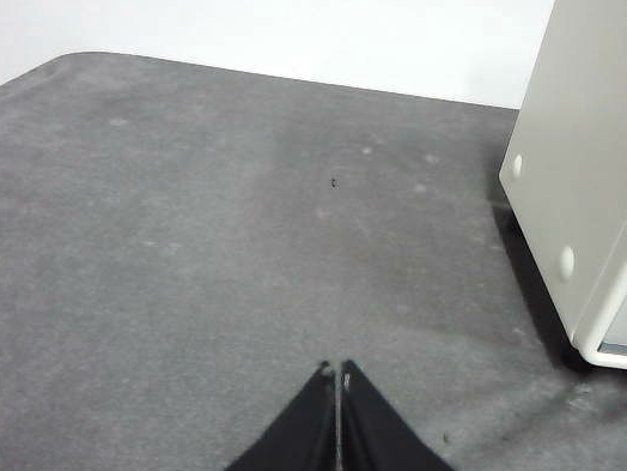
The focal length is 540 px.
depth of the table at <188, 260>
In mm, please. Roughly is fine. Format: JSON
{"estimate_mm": 355}
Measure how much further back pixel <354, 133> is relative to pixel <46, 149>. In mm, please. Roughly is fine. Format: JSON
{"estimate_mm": 100}
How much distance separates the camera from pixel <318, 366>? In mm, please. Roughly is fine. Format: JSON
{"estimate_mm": 284}
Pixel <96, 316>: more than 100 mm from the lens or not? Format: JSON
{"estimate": true}
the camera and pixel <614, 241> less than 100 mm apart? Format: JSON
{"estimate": false}
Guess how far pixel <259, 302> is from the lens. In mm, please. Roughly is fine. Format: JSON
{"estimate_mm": 326}
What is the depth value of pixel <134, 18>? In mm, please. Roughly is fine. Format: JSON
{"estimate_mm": 694}
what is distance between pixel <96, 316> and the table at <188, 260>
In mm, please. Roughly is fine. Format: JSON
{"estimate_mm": 70}
